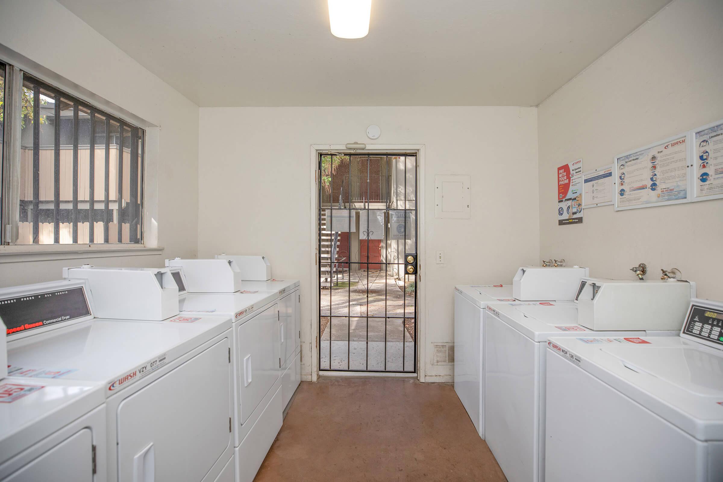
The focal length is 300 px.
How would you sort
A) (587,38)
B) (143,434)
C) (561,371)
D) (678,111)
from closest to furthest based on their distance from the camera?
(143,434)
(561,371)
(678,111)
(587,38)

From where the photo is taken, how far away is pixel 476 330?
2.05 m

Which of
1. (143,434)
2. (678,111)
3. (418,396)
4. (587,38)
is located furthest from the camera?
(418,396)

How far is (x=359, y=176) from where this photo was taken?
2943mm

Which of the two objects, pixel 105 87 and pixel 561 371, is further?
pixel 105 87

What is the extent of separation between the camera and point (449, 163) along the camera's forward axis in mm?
2799

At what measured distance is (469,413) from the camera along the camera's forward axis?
2.24 metres

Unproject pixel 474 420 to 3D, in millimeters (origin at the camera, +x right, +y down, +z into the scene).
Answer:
(795, 1266, 2117)

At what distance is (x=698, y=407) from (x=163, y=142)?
3110 millimetres

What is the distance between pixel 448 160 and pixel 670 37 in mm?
1502

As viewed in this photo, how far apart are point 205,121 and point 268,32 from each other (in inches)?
54.0

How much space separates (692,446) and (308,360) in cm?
252

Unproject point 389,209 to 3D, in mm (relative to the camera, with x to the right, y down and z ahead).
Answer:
(270, -308, 2947)

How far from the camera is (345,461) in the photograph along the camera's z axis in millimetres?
1791

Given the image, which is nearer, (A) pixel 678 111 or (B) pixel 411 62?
(A) pixel 678 111

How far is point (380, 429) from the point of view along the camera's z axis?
2.09 metres

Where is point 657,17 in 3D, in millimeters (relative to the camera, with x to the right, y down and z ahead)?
(1609, -1213, 1637)

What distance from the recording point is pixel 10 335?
3.48ft

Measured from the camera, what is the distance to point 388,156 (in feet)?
9.62

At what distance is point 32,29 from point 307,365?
2.79 meters

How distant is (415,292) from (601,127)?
1885 mm

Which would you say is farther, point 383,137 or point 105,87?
point 383,137

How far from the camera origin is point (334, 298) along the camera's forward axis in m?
2.95
